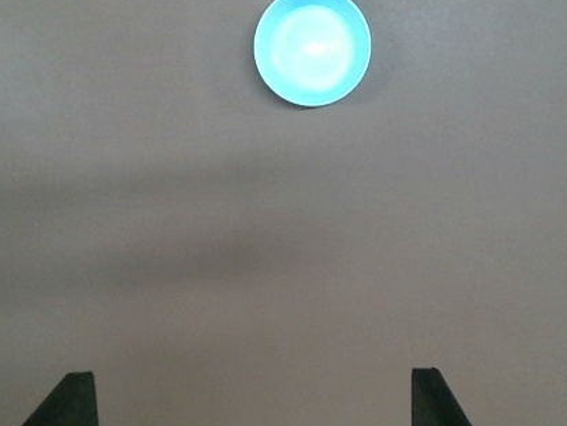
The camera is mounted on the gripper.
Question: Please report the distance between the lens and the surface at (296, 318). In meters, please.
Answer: 0.654 m

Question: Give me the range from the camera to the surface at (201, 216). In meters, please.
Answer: 0.632 m

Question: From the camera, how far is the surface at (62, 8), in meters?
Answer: 0.584 m

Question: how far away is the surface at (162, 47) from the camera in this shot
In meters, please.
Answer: 0.588 m

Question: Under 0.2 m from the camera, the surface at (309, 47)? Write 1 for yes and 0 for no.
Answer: 0

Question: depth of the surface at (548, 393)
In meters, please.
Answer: 0.658 m

